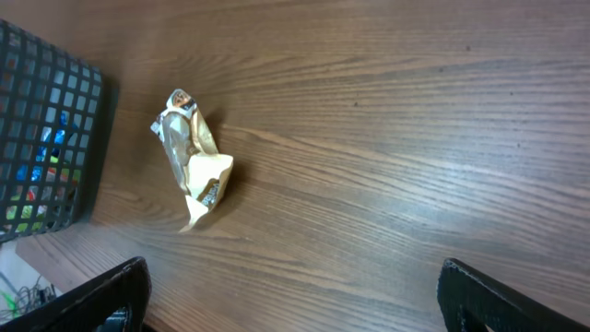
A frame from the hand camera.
[INFO] range delta pixel (x=292, y=157) minus pixel (x=390, y=183): 6.9 cm
[INFO] spatial distance pixel (x=304, y=32) to pixel (x=324, y=249): 31.4 cm
[INFO] measured depth of pixel (x=277, y=294): 41.1 cm
